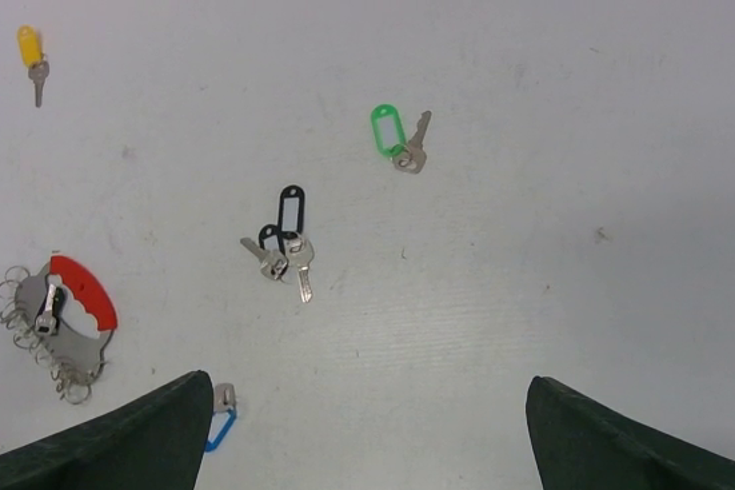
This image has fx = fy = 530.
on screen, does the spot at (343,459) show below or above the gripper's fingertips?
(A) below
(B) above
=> (A) below
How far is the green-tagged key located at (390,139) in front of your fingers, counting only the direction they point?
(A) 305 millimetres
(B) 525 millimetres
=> (A) 305 millimetres
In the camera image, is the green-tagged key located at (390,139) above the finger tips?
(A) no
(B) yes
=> (B) yes
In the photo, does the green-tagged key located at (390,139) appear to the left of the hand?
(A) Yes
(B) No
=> (B) No
